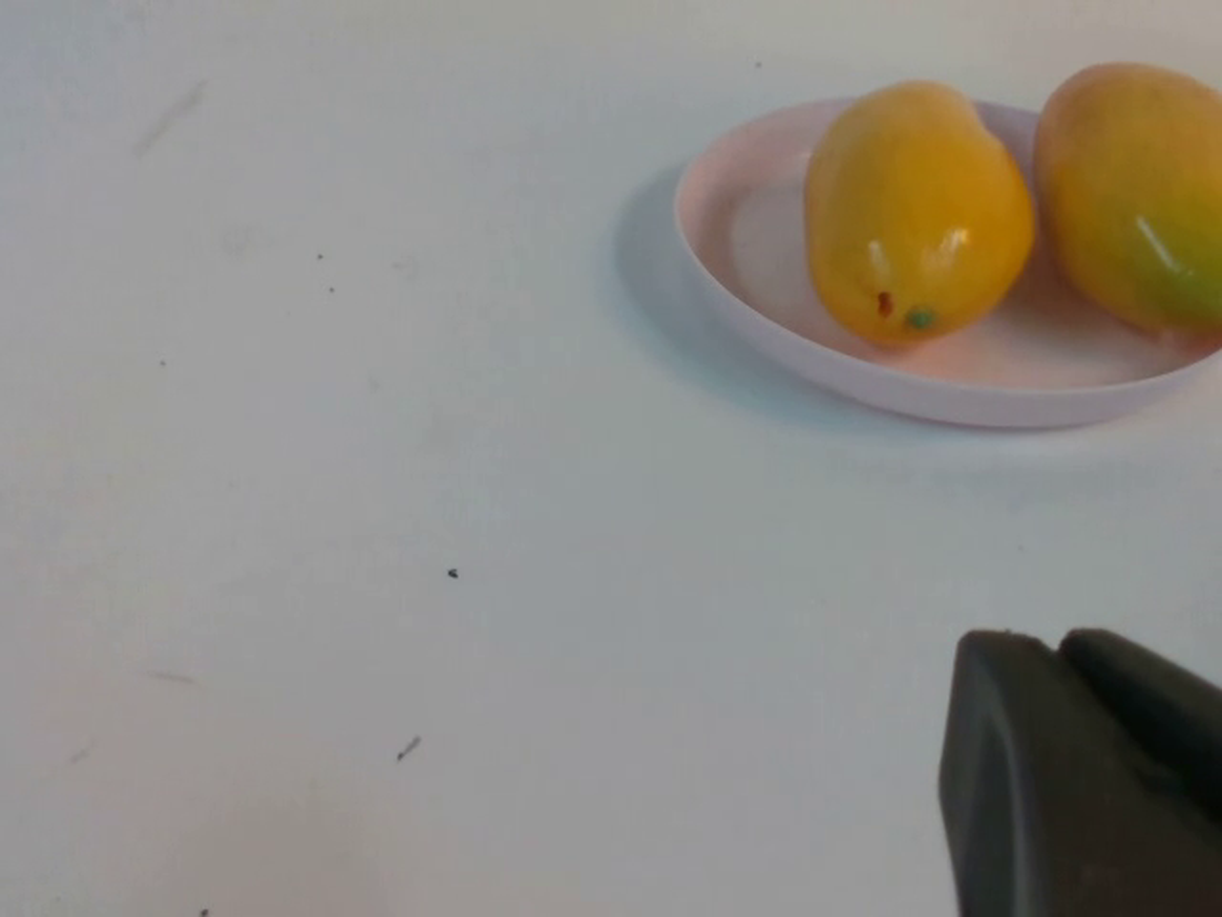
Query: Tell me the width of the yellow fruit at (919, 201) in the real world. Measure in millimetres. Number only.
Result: 63
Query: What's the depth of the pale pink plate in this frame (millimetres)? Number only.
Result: 348
